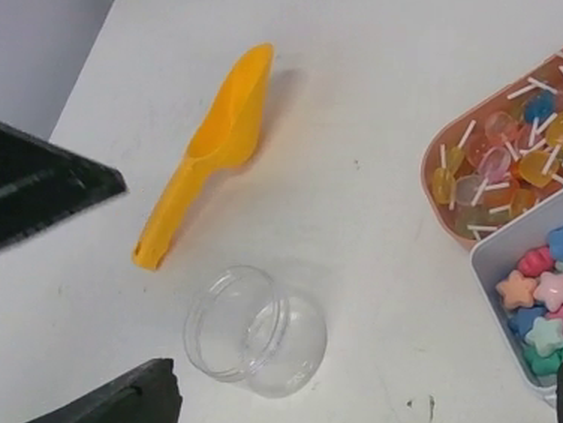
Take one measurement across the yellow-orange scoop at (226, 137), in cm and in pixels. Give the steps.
Real span ≈ 21.7 cm
Edges: (152, 269), (271, 58)
Span in the image = √((271 - 152)² + (269 - 58)²) = 242 px
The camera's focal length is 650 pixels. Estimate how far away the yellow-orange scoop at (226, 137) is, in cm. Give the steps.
Depth = focal length · real span / span in the image = 650 · 21.7 / 242 = 58.3 cm
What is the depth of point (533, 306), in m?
0.39
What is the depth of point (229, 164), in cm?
57.6
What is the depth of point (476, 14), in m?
0.52
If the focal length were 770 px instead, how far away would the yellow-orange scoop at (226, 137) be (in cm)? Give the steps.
Depth = focal length · real span / span in the image = 770 · 21.7 / 242 = 69.0 cm
